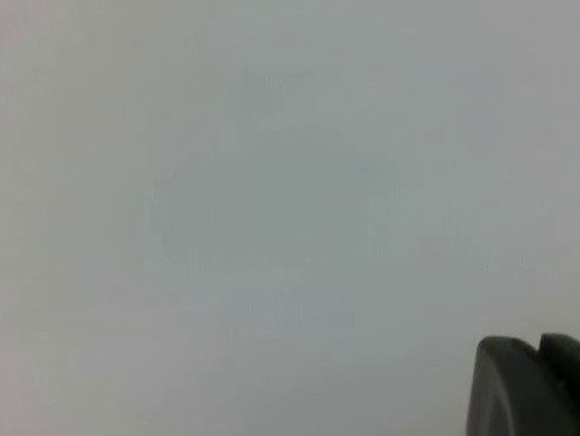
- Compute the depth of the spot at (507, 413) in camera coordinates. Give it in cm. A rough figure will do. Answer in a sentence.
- The photo places the spot at (507, 413) at a depth of 9cm.
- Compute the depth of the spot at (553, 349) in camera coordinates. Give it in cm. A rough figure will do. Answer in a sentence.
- The photo places the spot at (553, 349) at a depth of 11cm.
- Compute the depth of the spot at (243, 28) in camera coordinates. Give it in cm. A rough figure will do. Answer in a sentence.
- The photo places the spot at (243, 28) at a depth of 34cm.
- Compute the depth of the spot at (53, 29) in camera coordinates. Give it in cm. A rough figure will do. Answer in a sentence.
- The photo places the spot at (53, 29) at a depth of 33cm.
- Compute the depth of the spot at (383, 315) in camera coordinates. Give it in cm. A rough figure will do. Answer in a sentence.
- The photo places the spot at (383, 315) at a depth of 36cm.
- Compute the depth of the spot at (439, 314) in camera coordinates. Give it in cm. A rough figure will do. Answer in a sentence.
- The photo places the spot at (439, 314) at a depth of 36cm.
